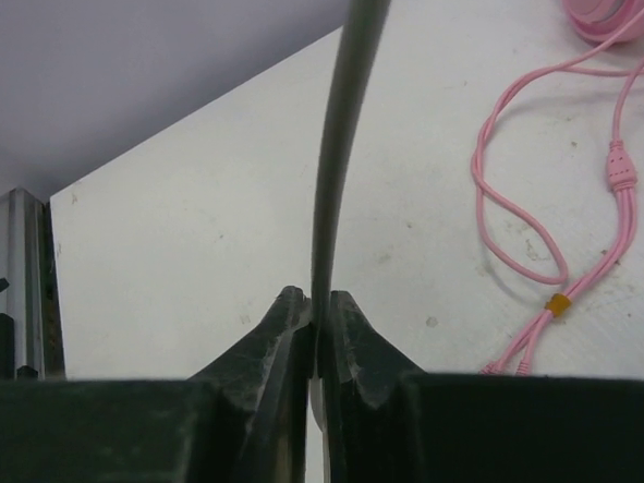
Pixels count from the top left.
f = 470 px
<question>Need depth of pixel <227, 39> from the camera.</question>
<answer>52.4 cm</answer>
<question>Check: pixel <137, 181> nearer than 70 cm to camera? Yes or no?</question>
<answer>yes</answer>
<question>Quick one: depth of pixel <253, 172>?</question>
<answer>42.3 cm</answer>
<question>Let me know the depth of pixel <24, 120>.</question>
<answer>48.9 cm</answer>
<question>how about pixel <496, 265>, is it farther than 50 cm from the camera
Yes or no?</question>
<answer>no</answer>
